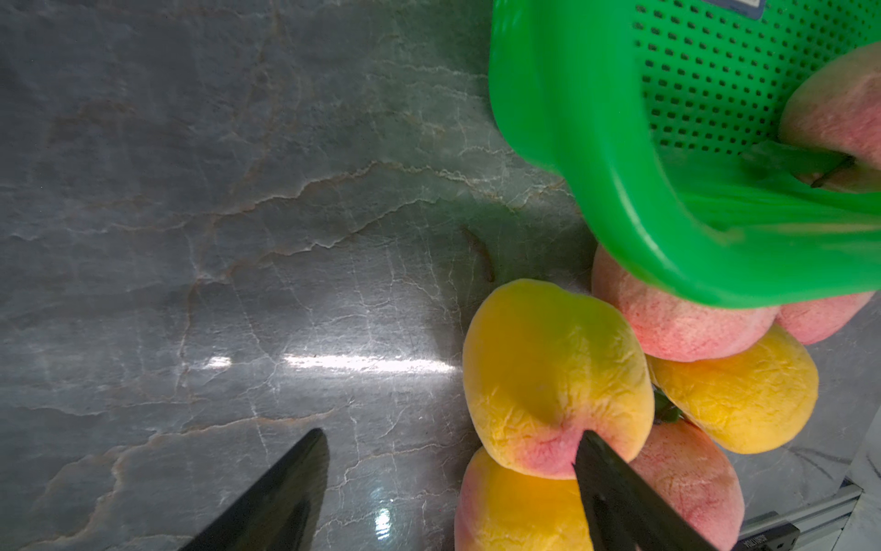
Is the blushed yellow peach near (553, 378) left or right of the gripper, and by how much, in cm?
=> 3.7 right
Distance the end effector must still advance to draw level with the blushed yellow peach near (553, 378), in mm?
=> 18
